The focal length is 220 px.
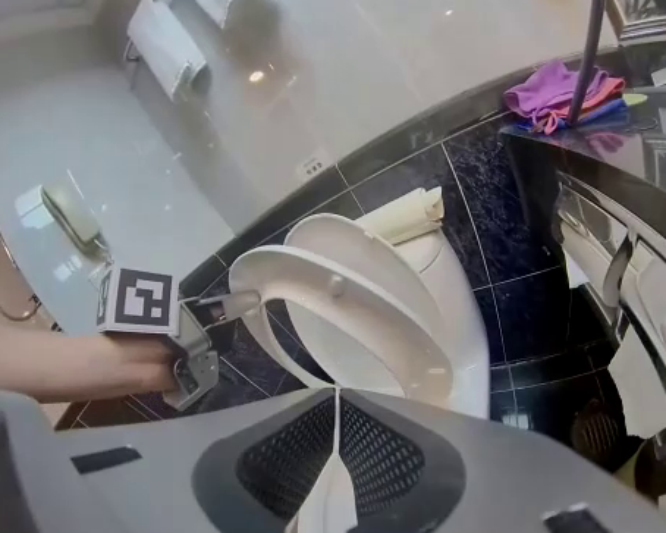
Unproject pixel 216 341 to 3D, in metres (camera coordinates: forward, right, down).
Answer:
(0.244, -0.143, 0.090)

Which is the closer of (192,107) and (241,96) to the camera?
(241,96)

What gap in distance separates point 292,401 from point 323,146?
529 mm

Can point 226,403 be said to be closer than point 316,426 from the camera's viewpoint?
No

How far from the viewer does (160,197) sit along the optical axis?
1.898 feet

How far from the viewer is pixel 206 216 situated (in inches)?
27.26

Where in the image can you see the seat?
[338,322]

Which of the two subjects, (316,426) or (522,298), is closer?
(316,426)

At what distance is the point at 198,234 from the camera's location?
658mm

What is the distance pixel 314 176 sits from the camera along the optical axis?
1.782 ft

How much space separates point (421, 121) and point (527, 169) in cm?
22.5

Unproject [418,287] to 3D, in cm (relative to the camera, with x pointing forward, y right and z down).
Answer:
(35.5, 14.4, 3.4)

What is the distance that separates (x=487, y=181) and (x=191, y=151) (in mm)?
841

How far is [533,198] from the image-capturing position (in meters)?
0.341

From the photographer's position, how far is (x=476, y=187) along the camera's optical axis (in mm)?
425

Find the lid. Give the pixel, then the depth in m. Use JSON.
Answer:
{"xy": [374, 241], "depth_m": 0.360}

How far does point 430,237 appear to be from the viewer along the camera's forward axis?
42.8 centimetres

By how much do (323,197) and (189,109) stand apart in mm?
498

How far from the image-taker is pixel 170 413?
0.430 meters
